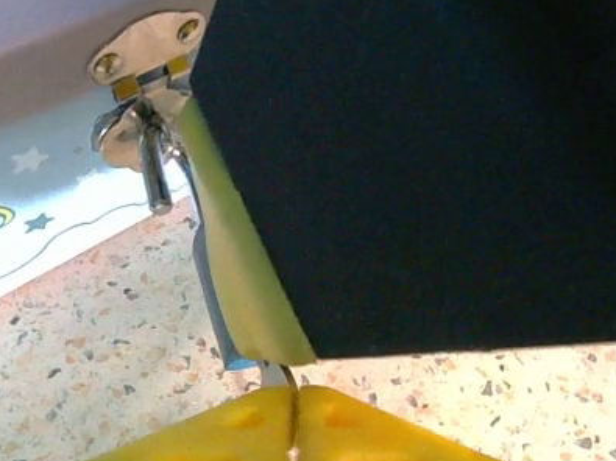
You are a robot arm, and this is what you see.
the point at (150, 290) ↔ the point at (424, 226) distance (centimetres):
11.1
more distant: the point at (72, 248) or the point at (265, 256):
point at (72, 248)
the point at (524, 376) distance to camera (centimetres):
15.6
measured distance the point at (8, 313) to the point at (72, 248) (centimetres):
2.1
far object the point at (8, 313) vs the point at (264, 323):
point at (8, 313)
farther from lens, the point at (424, 226) or the point at (150, 290):
point at (150, 290)
range the point at (524, 376) to the point at (264, 323) (centimetres):
11.1
